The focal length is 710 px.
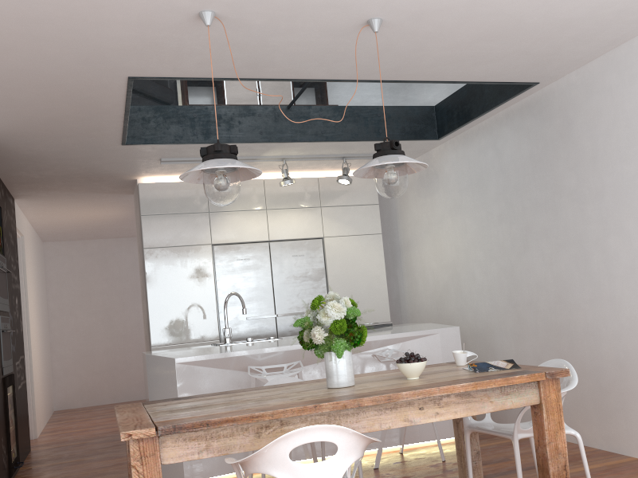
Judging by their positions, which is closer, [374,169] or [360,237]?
[374,169]

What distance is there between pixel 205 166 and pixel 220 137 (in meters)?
2.69

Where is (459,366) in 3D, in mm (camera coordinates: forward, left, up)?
(3663, -735, -666)

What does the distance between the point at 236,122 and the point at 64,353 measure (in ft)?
20.8

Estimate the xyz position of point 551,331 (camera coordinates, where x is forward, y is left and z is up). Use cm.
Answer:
(504, -168, -67)

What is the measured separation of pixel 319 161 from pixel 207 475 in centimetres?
319

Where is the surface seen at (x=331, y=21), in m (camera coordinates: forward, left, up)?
(3.52, -0.06, 1.07)

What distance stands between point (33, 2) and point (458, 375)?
2.47 m

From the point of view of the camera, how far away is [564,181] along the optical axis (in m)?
4.82

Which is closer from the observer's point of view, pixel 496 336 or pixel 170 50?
pixel 170 50

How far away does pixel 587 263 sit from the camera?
182 inches

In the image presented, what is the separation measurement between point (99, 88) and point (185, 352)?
1902 mm

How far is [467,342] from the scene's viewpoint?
20.4ft

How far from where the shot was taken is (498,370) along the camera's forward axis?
129 inches

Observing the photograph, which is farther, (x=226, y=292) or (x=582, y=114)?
(x=226, y=292)

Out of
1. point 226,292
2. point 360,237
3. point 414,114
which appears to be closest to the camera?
point 414,114

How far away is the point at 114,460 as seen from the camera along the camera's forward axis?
597 centimetres

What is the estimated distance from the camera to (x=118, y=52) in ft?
12.1

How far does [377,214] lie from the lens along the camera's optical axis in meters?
7.34

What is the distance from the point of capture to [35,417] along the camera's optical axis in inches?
307

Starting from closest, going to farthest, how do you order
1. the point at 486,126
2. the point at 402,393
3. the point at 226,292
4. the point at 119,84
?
1. the point at 402,393
2. the point at 119,84
3. the point at 486,126
4. the point at 226,292

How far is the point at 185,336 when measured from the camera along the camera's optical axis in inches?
261

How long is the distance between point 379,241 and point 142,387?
536cm
